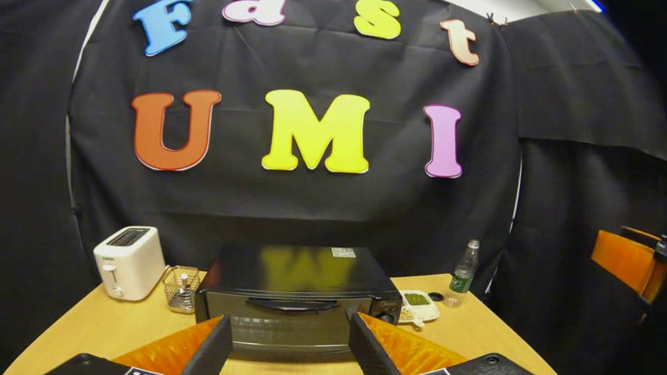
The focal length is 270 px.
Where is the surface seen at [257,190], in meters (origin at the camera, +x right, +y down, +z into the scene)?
(-0.225, 0.009, 0.756)

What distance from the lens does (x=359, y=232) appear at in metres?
0.809

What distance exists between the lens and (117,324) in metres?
0.328

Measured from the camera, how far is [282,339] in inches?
13.76

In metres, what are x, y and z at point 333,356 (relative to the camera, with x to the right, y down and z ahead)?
(0.012, 0.338, 0.376)

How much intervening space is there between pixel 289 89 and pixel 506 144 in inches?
32.66

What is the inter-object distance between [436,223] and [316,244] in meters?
0.424

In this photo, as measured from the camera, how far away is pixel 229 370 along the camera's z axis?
12.17 inches

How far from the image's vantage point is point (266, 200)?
2.497 ft

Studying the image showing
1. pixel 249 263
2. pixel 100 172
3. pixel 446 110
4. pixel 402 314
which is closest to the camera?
pixel 249 263

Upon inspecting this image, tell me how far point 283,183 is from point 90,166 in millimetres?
669

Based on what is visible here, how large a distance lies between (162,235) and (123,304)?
0.322 meters

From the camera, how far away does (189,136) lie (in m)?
0.694

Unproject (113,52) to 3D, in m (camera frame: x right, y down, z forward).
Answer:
(-0.736, -0.582, 0.552)

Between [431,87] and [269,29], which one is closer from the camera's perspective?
[269,29]

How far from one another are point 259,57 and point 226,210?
1.846 ft

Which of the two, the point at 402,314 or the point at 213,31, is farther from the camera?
the point at 213,31

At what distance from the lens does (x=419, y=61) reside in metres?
0.805

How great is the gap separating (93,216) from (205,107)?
0.588 metres

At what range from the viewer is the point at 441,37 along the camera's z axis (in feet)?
2.581

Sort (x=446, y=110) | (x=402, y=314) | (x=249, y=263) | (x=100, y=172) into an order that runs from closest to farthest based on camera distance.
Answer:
(x=249, y=263), (x=402, y=314), (x=100, y=172), (x=446, y=110)

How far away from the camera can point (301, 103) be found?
769 mm
